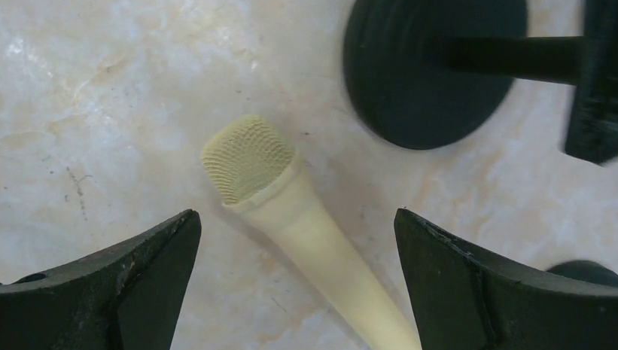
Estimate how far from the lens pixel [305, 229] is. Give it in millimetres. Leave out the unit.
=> 173
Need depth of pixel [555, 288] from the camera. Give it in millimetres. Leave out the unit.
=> 67
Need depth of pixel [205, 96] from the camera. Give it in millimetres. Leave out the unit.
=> 182
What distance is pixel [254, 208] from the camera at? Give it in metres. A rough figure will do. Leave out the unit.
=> 0.16
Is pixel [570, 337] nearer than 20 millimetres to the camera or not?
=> No.
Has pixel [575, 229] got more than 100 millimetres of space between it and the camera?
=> Yes.
